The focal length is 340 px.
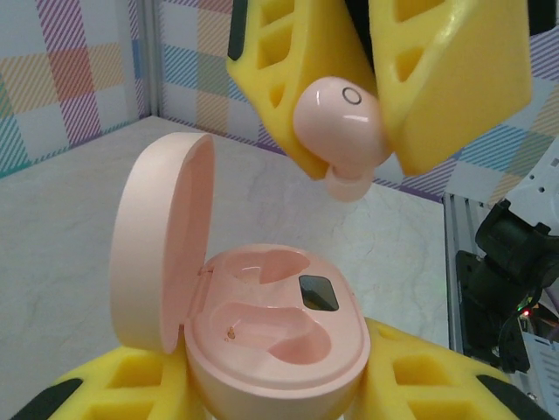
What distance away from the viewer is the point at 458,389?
2.24 inches

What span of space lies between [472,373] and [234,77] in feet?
0.27

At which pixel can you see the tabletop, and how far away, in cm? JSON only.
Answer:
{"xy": [79, 254], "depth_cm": 44.2}

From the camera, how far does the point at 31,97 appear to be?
23.42 inches

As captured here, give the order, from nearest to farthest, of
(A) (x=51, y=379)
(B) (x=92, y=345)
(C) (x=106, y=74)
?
(A) (x=51, y=379) < (B) (x=92, y=345) < (C) (x=106, y=74)

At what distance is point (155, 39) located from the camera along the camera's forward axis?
79.6 centimetres

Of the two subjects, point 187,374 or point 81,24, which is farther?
point 81,24

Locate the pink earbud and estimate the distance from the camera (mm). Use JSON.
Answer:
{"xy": [341, 114], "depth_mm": 61}

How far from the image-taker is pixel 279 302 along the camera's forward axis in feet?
0.26

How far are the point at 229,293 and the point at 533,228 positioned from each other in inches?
16.09

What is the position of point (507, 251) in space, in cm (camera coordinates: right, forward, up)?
(26.6, 38.9, -4.6)

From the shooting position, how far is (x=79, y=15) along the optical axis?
63.7 centimetres

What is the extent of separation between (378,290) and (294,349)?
16.78 inches

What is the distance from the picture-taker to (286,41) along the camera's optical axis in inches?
3.21

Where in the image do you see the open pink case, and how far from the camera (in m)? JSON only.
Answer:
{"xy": [262, 341], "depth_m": 0.071}

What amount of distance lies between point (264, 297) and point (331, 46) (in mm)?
62

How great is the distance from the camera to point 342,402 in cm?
6.2

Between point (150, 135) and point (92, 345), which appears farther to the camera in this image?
point (150, 135)

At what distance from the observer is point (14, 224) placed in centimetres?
47.0

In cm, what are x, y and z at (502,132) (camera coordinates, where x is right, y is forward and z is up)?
(43.2, 64.2, 14.9)
